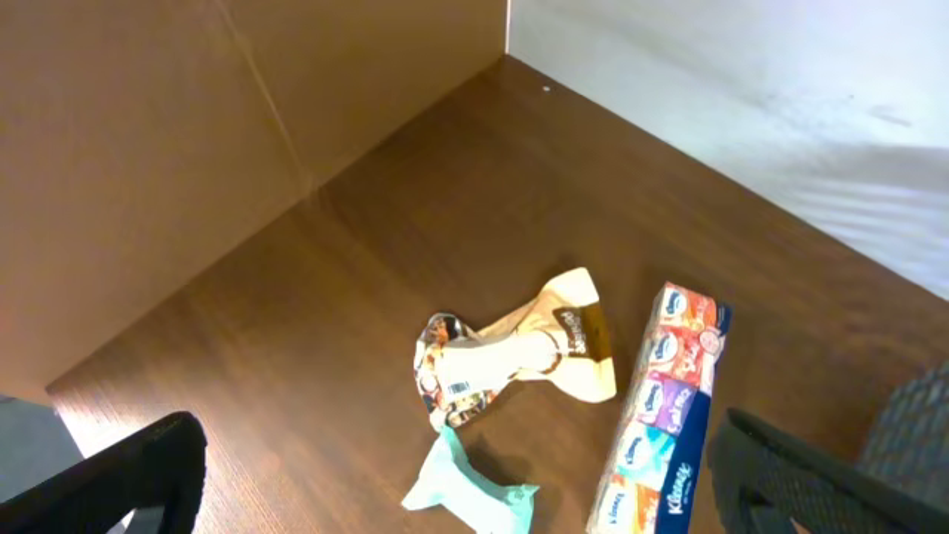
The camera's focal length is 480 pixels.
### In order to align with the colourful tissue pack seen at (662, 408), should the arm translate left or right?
Right

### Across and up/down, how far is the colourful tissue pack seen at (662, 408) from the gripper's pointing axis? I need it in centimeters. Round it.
Right: 18 cm, then down: 25 cm

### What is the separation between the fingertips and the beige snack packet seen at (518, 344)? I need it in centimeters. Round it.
43 cm

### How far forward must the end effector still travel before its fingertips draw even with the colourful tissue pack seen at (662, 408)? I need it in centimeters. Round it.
29 cm

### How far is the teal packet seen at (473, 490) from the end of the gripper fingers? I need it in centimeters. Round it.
38 cm

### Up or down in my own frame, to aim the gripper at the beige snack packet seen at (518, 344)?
Down

